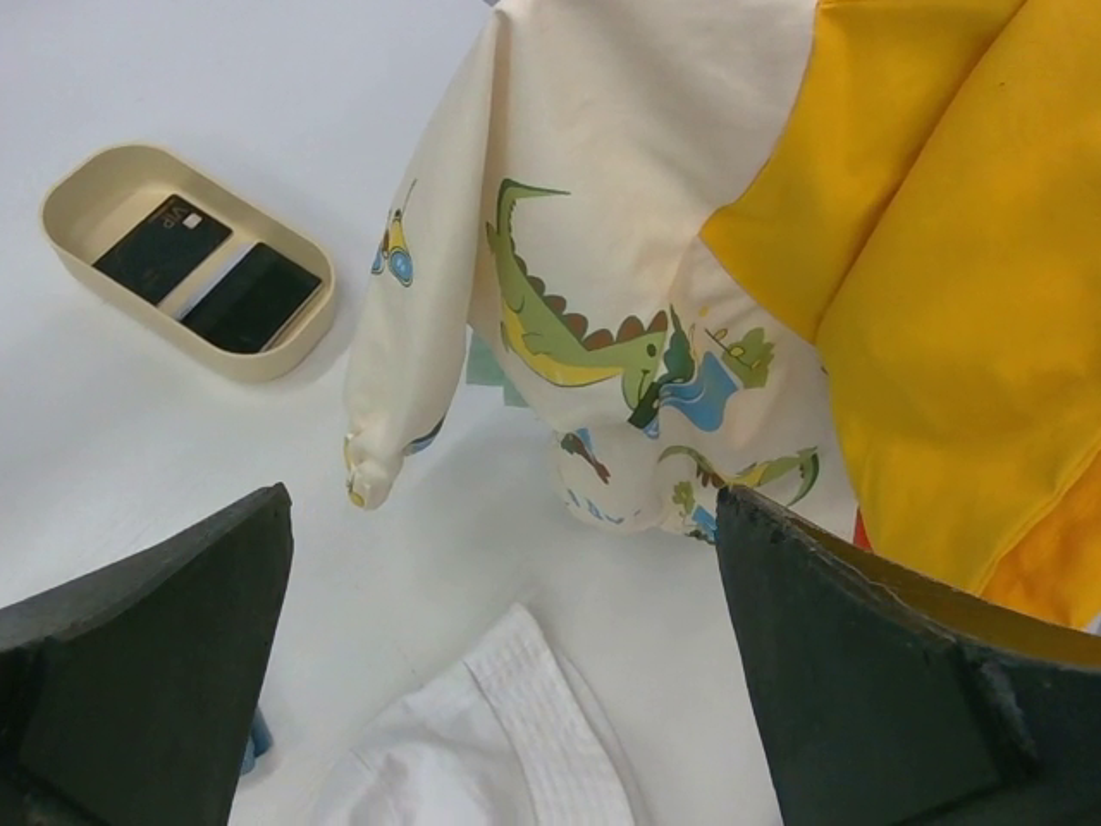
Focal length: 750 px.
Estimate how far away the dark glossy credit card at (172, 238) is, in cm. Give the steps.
True size ≈ 7.6 cm
Edges: (124, 285), (202, 210)
Size in the image = sqrt((202 - 124)^2 + (285 - 210)^2) = 108 px
Distance from the camera = focal length * true size / size in the image = 750 * 7.6 / 108 = 52.8 cm
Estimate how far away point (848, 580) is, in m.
0.094
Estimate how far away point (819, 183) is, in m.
0.186
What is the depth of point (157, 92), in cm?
57.0
